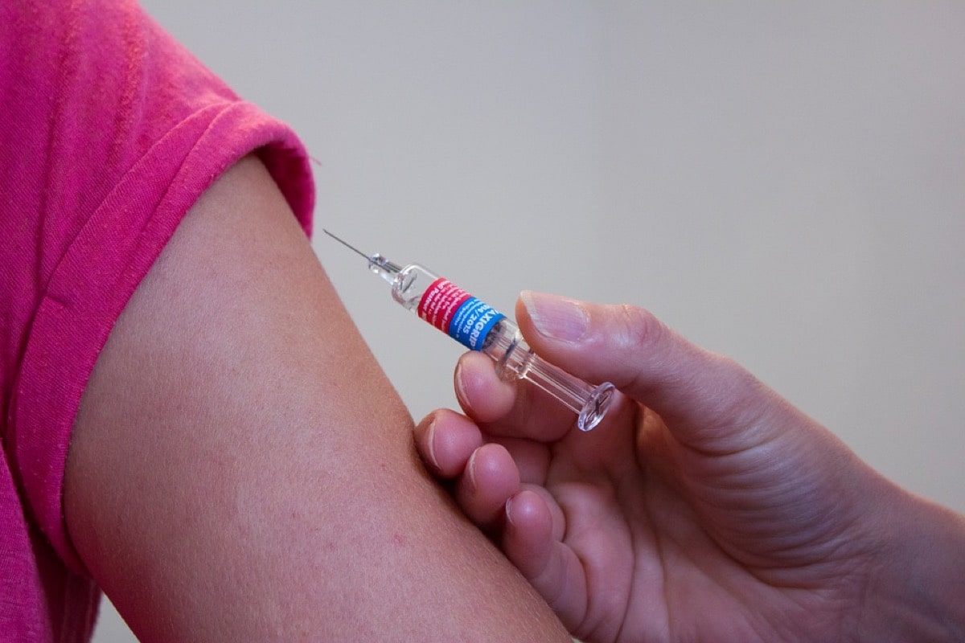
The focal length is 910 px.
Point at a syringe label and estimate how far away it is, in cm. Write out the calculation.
Position in the image: (457, 313)
Endpoints: (424, 293), (488, 332)
Span in pixels = sqrt((488 - 424)**2 + (332 - 293)**2) = 75 px
True span ~ 1.8 cm
Distance = focal length * true span / span in pixels = 910 * 1.8 / 75 = 21.8 cm
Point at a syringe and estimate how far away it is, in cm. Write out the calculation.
Position in the image: (487, 333)
Endpoints: (322, 230), (603, 415)
Span in pixels = sqrt((603 - 322)**2 + (415 - 230)**2) = 336 px
True span ~ 8.5 cm
Distance = focal length * true span / span in pixels = 910 * 8.5 / 336 = 23.0 cm
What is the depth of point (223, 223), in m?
0.188
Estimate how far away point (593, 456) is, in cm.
27.0
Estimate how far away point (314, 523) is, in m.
0.172
